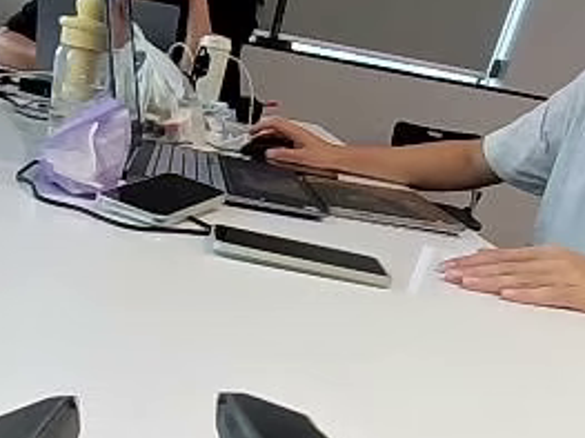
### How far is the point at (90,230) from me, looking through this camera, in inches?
23.3

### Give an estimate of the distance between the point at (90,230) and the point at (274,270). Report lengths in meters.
0.167

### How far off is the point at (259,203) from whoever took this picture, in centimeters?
85.2

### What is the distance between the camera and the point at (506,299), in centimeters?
69.7

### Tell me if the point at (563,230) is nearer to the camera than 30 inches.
no

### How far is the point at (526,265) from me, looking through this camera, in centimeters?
73.3

